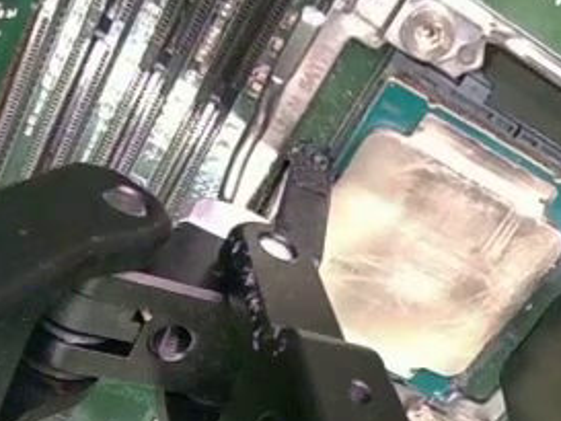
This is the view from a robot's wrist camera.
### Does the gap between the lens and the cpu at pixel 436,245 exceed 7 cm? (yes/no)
yes

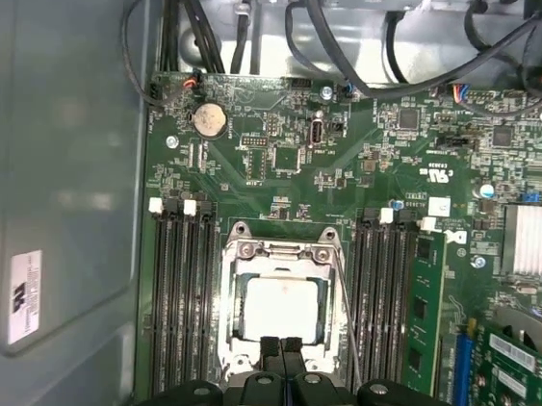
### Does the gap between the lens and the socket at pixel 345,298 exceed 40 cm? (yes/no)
no

